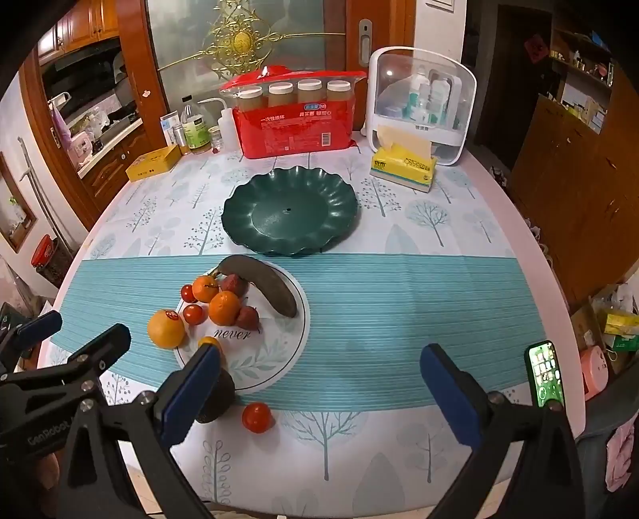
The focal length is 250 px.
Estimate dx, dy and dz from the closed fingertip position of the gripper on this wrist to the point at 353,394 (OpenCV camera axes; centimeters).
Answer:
(3.7, 10.2, 12.7)

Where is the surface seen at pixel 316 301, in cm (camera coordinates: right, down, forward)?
(-0.5, 3.6, 32.9)

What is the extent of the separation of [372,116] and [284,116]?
0.663ft

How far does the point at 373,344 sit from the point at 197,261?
1.007 feet

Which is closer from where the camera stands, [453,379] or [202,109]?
[453,379]

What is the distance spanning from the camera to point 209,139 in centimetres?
61.4

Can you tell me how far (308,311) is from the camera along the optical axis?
0.321 m

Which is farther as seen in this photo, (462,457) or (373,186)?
(373,186)

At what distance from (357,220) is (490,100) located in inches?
116.86

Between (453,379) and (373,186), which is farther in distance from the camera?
(373,186)

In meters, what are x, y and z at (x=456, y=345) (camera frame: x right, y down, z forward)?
(0.183, 0.096, 0.282)

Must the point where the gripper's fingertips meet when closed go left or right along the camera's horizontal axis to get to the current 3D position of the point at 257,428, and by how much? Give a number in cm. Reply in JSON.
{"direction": "left", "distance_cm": 6.8}

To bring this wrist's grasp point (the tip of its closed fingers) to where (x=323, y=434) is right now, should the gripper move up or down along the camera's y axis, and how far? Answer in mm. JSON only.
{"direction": "down", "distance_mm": 142}

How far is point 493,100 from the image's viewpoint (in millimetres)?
1699

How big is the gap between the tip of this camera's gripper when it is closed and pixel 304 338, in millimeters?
177

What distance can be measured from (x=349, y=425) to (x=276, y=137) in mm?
591

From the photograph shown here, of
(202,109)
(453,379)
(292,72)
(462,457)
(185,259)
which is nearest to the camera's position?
(453,379)

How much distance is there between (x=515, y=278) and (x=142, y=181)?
98.3cm

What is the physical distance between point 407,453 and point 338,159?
1.951ft

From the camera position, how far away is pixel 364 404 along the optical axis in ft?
0.816

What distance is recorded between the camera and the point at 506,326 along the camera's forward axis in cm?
29.0

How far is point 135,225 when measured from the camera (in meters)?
0.448

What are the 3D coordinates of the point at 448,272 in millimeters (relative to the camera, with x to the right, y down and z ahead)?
(204, -4, 350)

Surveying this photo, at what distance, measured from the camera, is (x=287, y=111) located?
0.457 metres

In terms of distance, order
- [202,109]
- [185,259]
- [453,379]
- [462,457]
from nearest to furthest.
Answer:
1. [453,379]
2. [462,457]
3. [185,259]
4. [202,109]

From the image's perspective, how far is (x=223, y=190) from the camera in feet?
1.610

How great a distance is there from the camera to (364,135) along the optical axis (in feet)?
2.059
